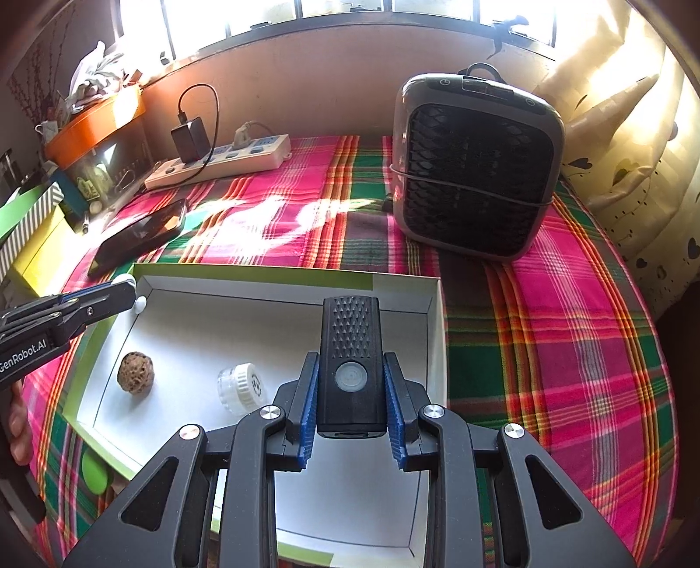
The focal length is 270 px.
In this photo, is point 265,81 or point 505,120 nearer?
point 505,120

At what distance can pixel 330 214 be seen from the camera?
24.3cm

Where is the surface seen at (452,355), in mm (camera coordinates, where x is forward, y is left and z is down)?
(153, -64, 38)

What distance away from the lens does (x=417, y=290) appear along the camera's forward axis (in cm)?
15.0

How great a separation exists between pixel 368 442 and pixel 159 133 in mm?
681

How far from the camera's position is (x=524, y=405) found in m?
0.127

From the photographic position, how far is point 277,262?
0.688 ft

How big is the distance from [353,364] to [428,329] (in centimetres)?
6.7

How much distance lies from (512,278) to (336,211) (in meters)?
0.167

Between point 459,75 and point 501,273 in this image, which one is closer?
point 459,75

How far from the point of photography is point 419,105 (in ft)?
0.416

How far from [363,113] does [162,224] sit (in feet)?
1.141

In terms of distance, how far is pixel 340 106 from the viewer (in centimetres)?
37.0

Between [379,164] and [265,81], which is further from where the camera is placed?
[265,81]

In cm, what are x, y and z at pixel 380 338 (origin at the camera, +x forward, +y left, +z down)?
(11.6, -1.4, 2.0)

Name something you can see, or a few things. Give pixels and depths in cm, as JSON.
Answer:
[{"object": "jar", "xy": [240, 386], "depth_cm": 12.1}, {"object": "box", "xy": [280, 286], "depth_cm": 16.9}, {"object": "grey fan heater", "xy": [474, 168], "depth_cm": 14.0}, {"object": "walnut", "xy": [135, 374], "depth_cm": 12.9}]

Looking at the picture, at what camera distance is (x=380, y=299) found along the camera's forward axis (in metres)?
0.162

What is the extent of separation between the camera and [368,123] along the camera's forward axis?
15.23 inches
